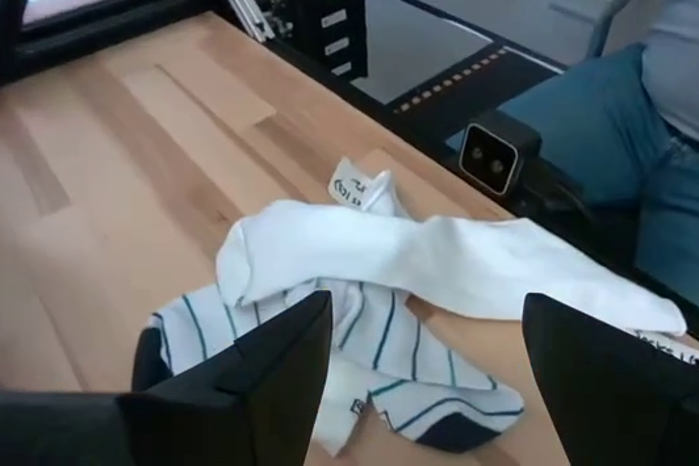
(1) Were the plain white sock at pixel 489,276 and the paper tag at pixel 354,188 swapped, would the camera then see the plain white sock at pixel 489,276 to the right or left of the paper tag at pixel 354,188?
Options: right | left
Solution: left
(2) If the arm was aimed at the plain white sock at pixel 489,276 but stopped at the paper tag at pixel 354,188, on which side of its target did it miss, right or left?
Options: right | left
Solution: left
